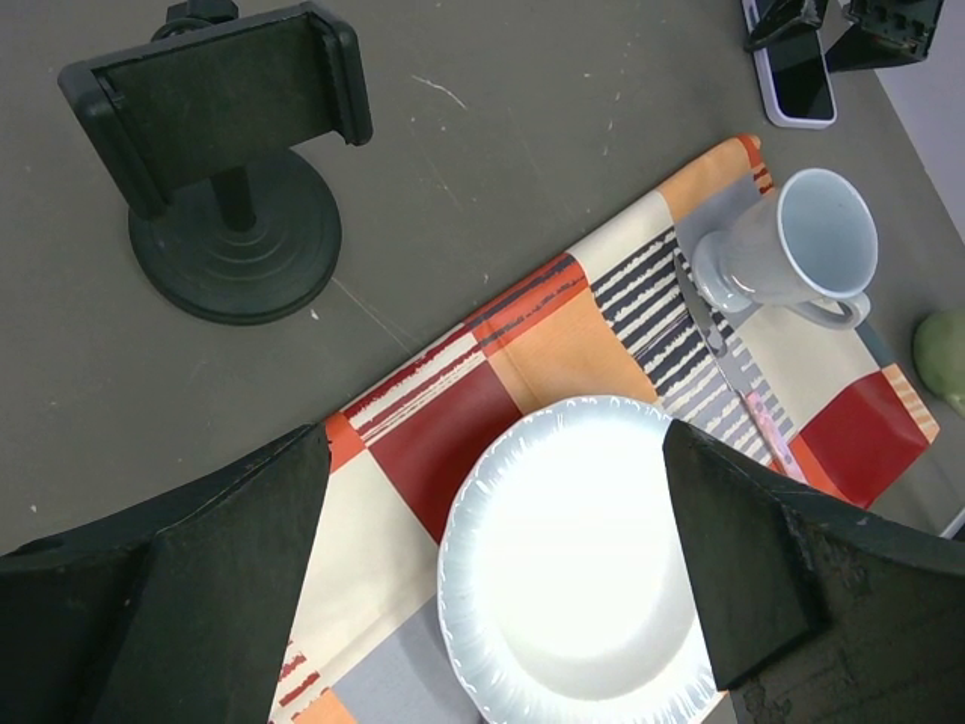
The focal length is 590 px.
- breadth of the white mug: 11 cm
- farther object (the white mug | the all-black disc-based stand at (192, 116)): the white mug
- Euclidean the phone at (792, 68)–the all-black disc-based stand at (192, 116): 53 cm
